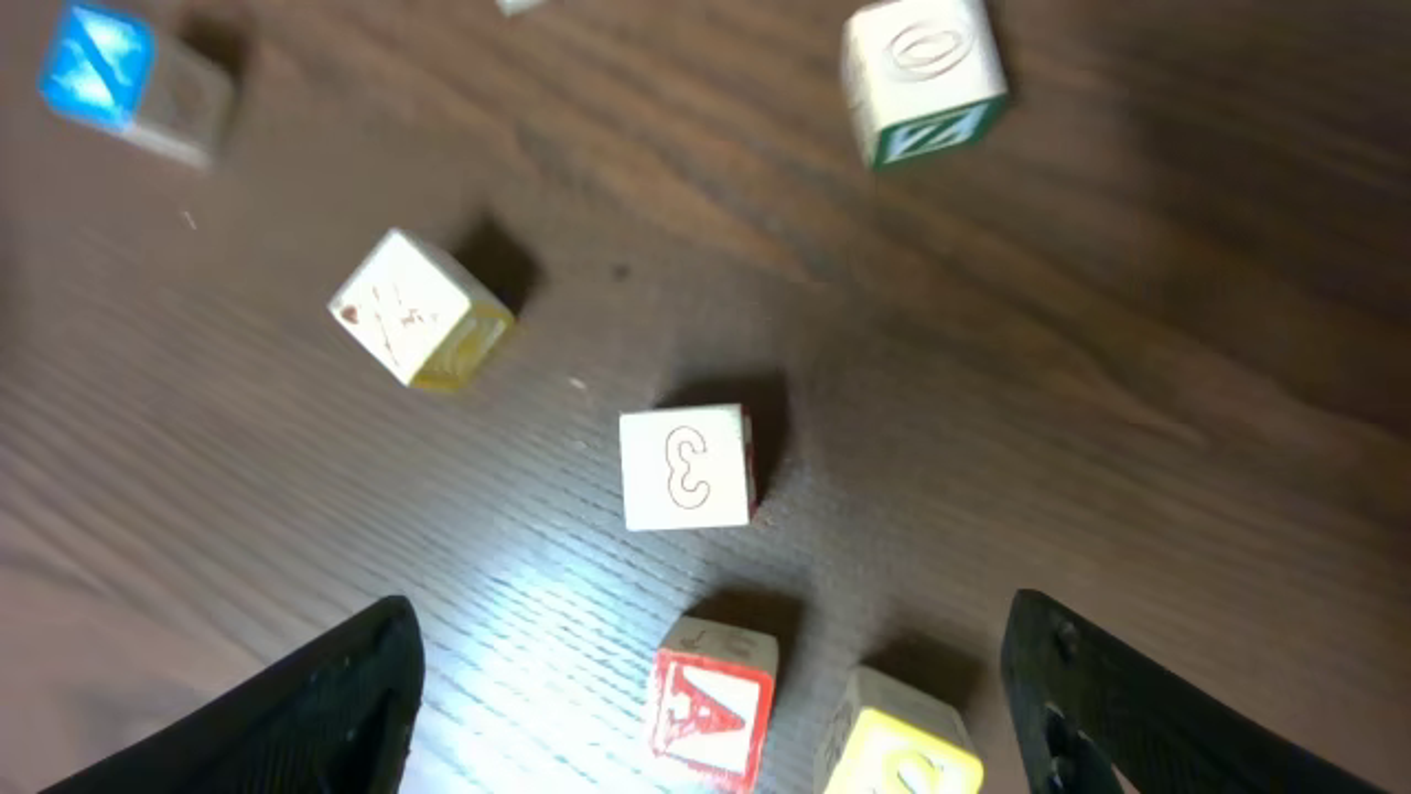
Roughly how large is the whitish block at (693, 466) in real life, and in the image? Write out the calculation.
True size ≈ 3.1 cm
Opposite edges: (622, 470), (749, 464)
Size in the image = sqrt((749 - 622)^2 + (470 - 464)^2) = 127 px
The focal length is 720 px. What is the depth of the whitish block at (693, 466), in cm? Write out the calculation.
Depth = focal length * true size / size in the image = 720 * 3.1 / 127 = 17.6 cm
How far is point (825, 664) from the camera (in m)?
0.20
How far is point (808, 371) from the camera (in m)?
0.20
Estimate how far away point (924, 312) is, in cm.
19.6
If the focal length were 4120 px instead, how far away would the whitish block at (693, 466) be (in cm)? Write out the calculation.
Depth = focal length * true size / size in the image = 4120 * 3.1 / 127 = 100.6 cm
